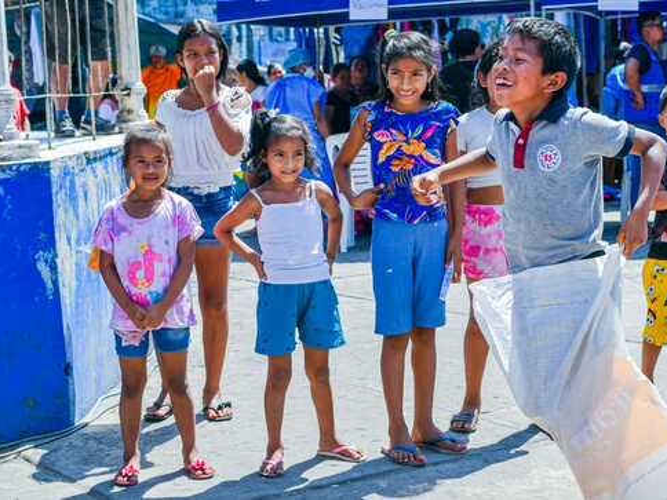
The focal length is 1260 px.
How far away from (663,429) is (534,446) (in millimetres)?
1411

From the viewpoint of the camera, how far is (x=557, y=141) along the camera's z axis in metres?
4.03

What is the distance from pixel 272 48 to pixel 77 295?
17193mm

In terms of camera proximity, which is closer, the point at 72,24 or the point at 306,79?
the point at 72,24

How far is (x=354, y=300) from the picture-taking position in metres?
8.43

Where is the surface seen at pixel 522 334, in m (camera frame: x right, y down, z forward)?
(0.59, 0.26, 3.90)

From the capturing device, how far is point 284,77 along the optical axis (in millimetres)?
11525

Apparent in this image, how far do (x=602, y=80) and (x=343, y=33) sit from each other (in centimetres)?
339

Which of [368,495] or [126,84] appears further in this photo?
[126,84]

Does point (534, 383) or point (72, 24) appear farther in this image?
point (72, 24)

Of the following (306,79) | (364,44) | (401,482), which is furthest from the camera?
(364,44)

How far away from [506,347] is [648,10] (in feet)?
28.1

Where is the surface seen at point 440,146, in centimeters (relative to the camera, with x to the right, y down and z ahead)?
(42, -41, 502)

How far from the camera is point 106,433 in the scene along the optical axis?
17.6 ft

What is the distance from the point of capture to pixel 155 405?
5.72 m

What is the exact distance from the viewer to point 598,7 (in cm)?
1091

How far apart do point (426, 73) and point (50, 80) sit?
2.43 meters

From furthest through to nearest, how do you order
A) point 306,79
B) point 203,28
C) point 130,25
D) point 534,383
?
1. point 306,79
2. point 130,25
3. point 203,28
4. point 534,383

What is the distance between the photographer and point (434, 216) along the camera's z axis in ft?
16.4

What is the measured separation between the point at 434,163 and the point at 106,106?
145 inches

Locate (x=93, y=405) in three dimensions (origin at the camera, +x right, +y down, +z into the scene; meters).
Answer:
(-1.09, 0.70, 5.66)

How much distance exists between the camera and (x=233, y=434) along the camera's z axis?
537cm

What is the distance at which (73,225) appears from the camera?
5355 millimetres
